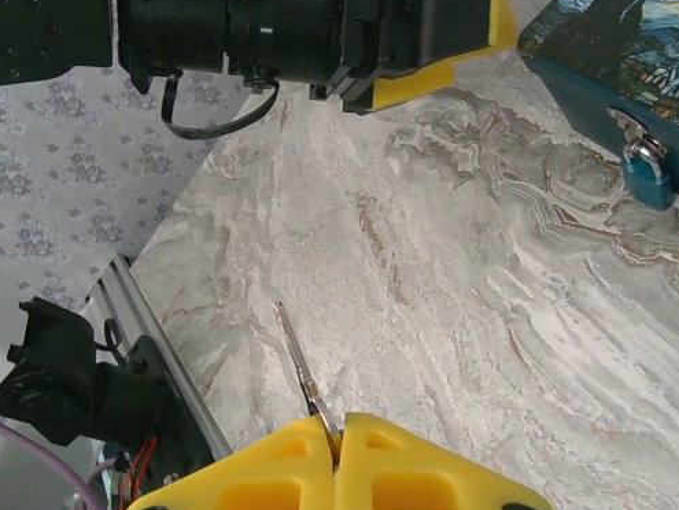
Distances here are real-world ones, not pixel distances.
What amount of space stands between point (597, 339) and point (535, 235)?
74 millimetres

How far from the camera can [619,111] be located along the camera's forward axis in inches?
9.08

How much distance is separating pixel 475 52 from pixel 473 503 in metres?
0.221

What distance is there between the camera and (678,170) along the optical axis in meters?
0.235

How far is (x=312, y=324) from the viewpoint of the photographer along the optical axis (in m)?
0.407

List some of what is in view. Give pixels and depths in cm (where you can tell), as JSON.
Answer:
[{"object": "tiny teal-blue padlock", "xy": [645, 167], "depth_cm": 24.1}, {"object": "thin silvery key", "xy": [299, 365]}, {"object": "box", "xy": [670, 23], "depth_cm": 22.8}]

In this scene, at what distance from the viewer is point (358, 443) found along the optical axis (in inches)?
3.23

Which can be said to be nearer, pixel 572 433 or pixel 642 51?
pixel 642 51

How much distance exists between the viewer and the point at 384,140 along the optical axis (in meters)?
0.450

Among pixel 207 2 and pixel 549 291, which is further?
pixel 549 291

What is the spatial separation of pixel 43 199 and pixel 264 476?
0.679 m

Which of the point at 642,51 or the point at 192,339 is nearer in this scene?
the point at 642,51

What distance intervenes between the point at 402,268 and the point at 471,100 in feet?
0.459

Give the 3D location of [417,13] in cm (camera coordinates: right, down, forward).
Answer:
(3.5, -10.7, 23.4)

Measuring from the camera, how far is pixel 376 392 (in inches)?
13.42

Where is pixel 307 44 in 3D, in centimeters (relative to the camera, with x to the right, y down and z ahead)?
(-1.5, -9.8, 24.7)

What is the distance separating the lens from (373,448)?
0.081 m

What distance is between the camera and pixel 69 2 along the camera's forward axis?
21.5 centimetres
